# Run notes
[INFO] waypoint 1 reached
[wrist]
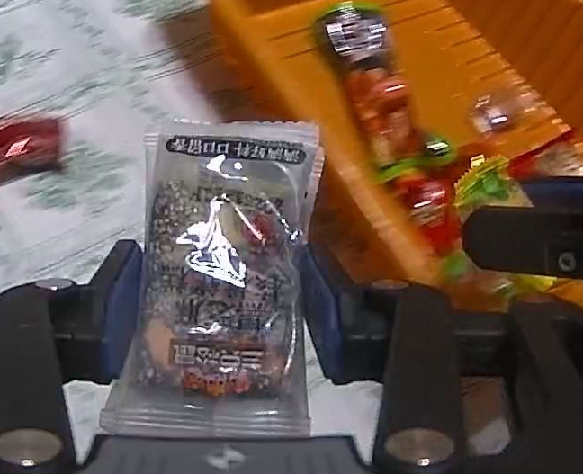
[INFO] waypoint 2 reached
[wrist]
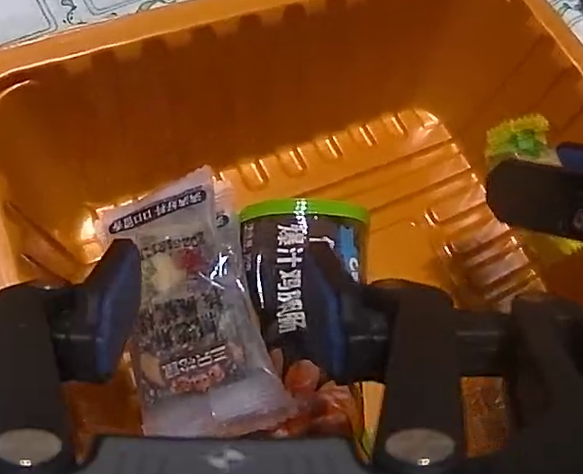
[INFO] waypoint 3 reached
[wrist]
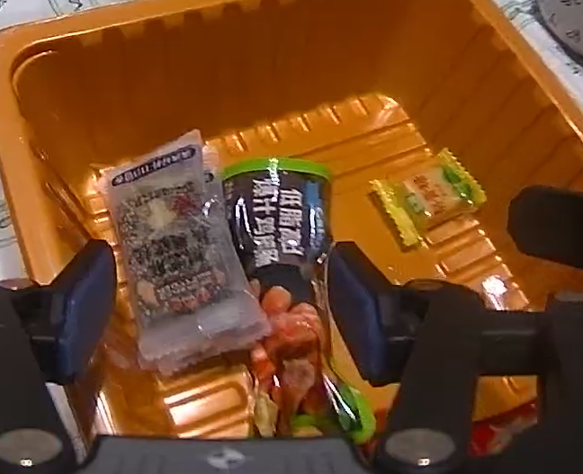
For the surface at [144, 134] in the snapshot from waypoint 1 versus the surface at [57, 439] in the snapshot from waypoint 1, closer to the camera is the surface at [57, 439] in the snapshot from waypoint 1.
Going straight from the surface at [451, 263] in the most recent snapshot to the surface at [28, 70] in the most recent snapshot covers 18.7 cm.
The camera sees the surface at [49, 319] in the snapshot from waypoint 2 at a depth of 9.5 cm.
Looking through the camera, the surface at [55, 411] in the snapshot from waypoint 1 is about 7.1 cm away.
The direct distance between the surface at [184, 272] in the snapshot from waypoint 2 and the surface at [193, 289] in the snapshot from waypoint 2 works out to 0.7 cm.
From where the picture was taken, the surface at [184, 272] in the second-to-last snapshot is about 20.4 cm away.
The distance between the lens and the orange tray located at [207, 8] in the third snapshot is 24.0 cm.
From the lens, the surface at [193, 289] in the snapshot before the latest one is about 20.1 cm away.
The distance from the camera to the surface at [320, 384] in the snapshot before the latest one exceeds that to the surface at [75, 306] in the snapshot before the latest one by 9.1 cm.
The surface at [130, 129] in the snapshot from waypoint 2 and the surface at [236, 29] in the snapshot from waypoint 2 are 4.8 cm apart.
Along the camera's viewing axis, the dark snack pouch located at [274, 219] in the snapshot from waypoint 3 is 25.5 cm out.
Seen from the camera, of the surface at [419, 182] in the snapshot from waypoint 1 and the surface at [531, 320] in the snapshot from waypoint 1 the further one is the surface at [419, 182] in the snapshot from waypoint 1.
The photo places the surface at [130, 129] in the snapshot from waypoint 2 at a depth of 21.3 cm.
